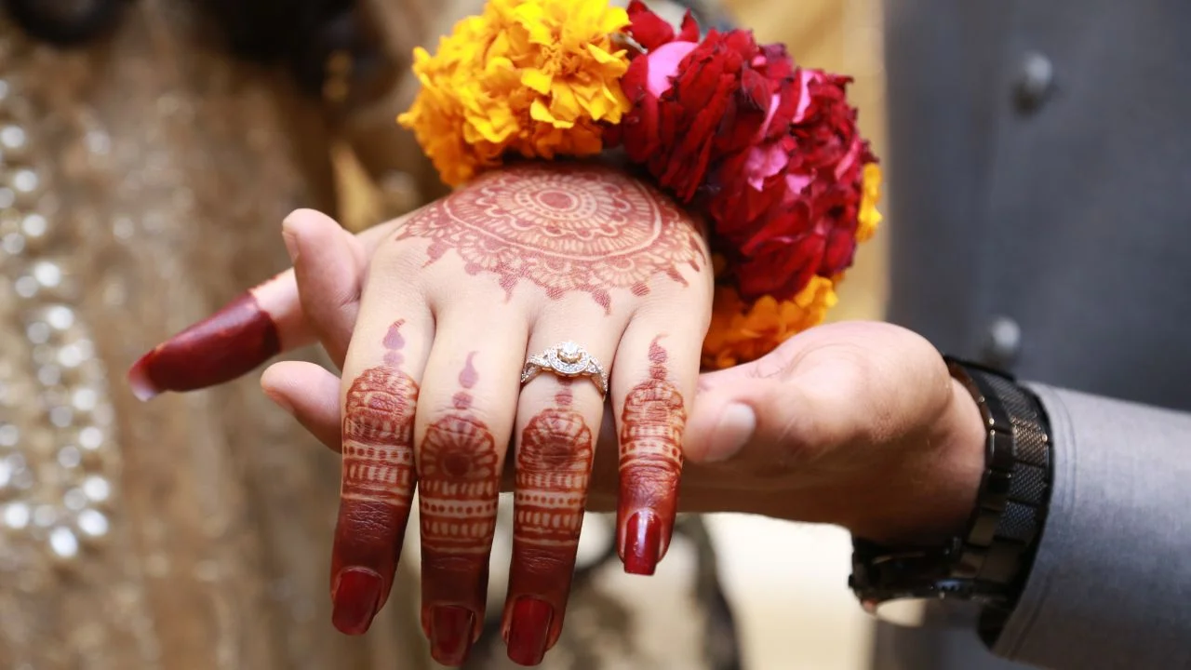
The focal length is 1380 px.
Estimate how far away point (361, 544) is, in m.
0.299
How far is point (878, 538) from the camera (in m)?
0.392
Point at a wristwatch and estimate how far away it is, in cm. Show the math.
Location: (989, 524)
Opposite edges: (931, 600), (1037, 397)
Size in the image = √((1037 - 931)² + (600 - 397)²) = 229 px
Physical size ≈ 6.1 cm
Distance = focal length · physical size / size in the image = 1380 · 6.1 / 229 = 36.8 cm
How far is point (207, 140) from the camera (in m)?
0.495
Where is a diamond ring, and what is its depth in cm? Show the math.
Location: (566, 365)
Opposite edges: (526, 361), (607, 373)
Size in the image = √((607 - 526)² + (373 - 361)²) = 82 px
Physical size ≈ 1.8 cm
Distance = focal length · physical size / size in the image = 1380 · 1.8 / 82 = 30.3 cm
